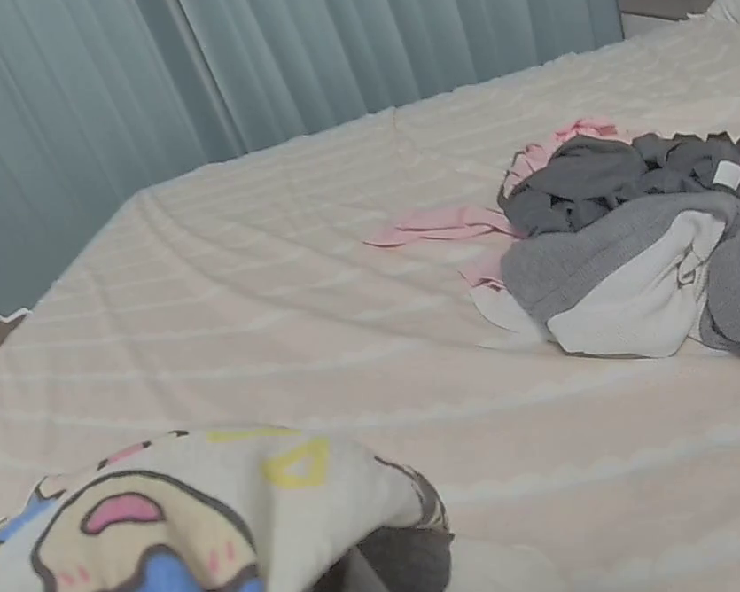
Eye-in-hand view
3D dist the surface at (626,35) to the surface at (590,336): 1.45 metres
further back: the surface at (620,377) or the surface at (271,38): the surface at (271,38)
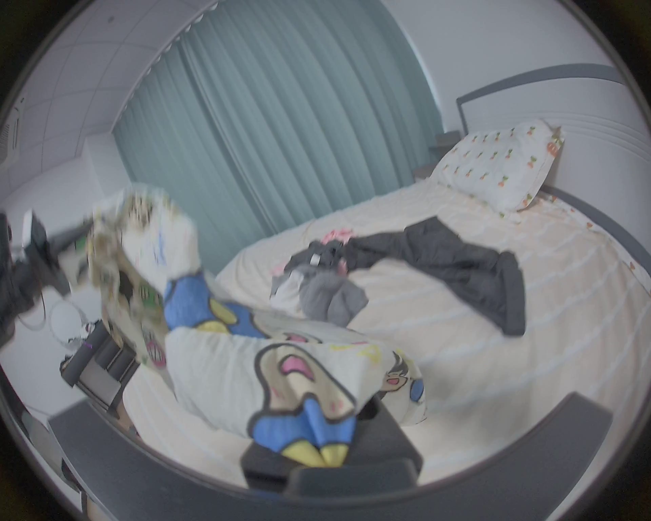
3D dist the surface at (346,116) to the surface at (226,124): 1.02 metres
